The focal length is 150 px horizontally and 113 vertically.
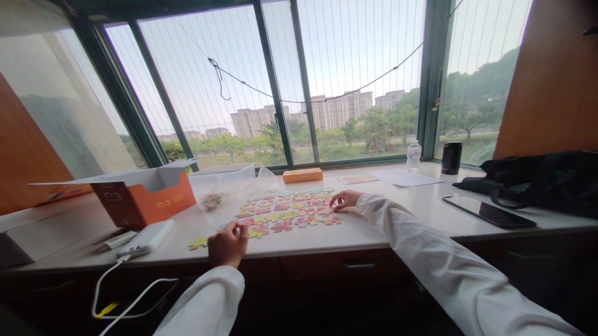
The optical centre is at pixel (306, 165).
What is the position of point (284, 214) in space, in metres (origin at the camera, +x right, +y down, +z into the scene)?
(-0.076, 0.221, 0.501)

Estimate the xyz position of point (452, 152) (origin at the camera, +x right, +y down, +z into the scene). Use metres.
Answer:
(0.715, -0.086, 0.725)

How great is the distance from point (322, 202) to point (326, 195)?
75mm

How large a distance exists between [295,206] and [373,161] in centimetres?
76.8

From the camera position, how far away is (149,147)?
0.994 metres

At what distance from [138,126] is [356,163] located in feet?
4.938

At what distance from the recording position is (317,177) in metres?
0.851

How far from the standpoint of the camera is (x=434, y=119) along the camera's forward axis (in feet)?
3.234

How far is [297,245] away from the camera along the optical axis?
1.158ft

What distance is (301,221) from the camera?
449mm

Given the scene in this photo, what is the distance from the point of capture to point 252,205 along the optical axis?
0.600 m

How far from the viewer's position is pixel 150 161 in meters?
1.025

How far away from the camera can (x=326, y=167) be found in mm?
1074

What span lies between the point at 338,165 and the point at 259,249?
33.68 inches

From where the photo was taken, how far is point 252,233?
0.416 metres

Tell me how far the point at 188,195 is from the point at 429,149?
1.492 meters

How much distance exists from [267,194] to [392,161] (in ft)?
3.058

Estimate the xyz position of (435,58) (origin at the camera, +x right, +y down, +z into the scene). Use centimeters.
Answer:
(72.5, -79.6, 83.0)
